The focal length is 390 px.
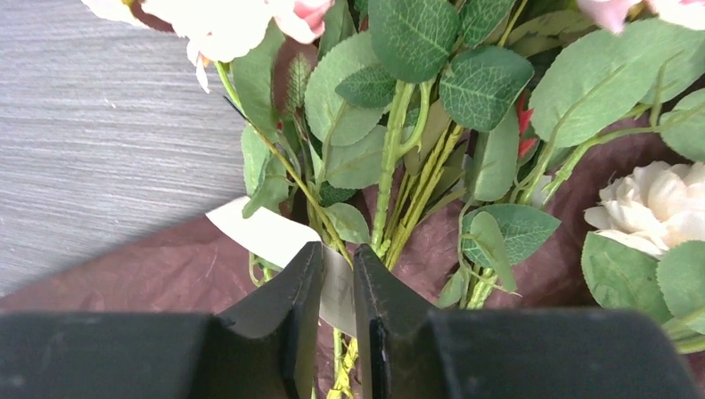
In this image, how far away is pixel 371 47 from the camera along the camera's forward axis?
0.497 feet

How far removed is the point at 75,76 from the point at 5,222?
160mm

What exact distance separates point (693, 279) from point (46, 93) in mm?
368

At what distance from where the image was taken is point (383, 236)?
0.615 ft

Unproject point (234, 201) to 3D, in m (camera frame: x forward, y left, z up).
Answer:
(0.212, 0.065, -0.001)

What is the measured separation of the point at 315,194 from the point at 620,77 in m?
0.13

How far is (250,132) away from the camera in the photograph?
175 mm

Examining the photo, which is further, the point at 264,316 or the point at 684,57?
the point at 684,57

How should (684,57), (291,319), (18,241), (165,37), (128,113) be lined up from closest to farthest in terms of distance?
(291,319) < (684,57) < (165,37) < (128,113) < (18,241)

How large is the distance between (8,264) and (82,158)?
0.499 feet

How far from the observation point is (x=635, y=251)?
0.14 meters

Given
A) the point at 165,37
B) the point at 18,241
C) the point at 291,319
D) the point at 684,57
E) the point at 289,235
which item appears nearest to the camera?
the point at 291,319

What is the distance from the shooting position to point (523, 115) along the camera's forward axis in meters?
0.15

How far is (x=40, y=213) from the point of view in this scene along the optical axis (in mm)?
297

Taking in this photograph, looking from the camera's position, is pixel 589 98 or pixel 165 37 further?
pixel 165 37

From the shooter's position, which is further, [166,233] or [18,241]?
[18,241]

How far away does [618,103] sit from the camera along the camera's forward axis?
5.62 inches

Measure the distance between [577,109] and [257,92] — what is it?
12.5 centimetres

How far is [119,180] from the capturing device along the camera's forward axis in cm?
26.3

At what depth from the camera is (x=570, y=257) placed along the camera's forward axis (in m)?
0.18

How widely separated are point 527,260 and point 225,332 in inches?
7.08

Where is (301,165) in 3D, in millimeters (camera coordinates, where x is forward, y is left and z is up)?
(186, 25, 16)

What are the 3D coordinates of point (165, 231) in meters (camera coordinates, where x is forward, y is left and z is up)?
(0.261, 0.129, -0.022)
